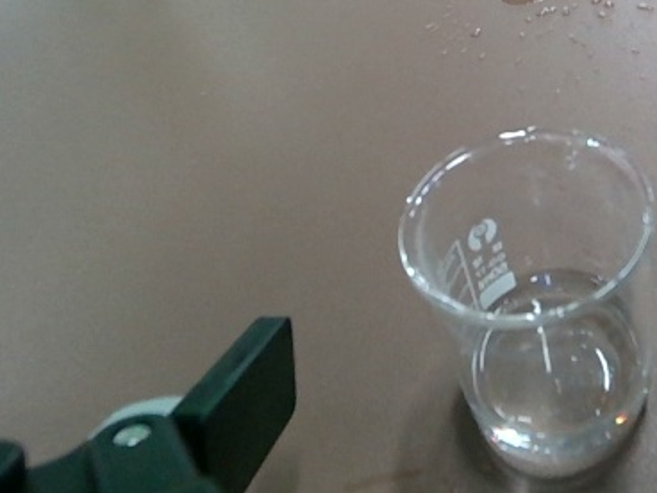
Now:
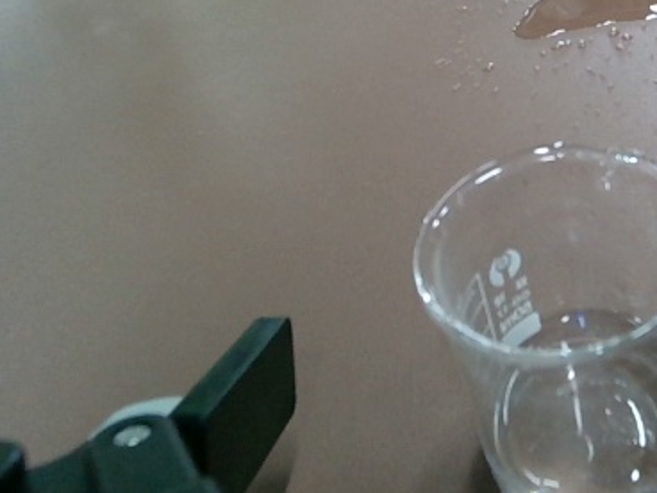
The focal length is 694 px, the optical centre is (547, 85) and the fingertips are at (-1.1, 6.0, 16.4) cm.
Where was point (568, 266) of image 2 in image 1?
[538, 232]
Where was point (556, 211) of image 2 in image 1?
[526, 187]
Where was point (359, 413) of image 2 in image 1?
[354, 357]
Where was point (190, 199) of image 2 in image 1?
[192, 160]
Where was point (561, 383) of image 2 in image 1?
[527, 340]
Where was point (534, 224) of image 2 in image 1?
[507, 197]
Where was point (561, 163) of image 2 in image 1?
[530, 145]
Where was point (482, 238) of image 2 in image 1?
[460, 211]
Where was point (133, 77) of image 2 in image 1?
[134, 37]
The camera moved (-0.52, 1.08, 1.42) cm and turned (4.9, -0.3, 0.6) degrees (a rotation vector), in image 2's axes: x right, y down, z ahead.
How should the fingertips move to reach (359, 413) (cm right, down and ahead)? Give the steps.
In image 1: (354, 357)
Lens distortion: small
Without the rotation = (354, 357) rotated by (-4.9, 0.3, -0.6) degrees = (354, 430)
Disparity in y = 430 − 413 = 17 px
Pixels from centre = 430 − 85 = 345 px
Depth = (focal length × move down − pixels from centre × move ahead) ÷ disparity = (694 × 1.08 − 345 × 1.42) ÷ 17 = (749.52 − 489.9) ÷ 17 = 259.62 ÷ 17 = 15.3 cm
Right of the camera = (x − centre x) × depth ÷ focal length = (359 − 547) × 15.3 ÷ 694 = -4.1 cm
Down from the camera = (y − centre y) × depth ÷ focal length = (413 − 85) × 15.3 ÷ 694 = 7.2 cm
Offset = (right, down, depth) − fingertips = (-4.1, 7.2, 15.3) − (-1.1, 6.0, 16.4) = (-3.0, 1.2, -1.1) cm
Between the fingers? maybe
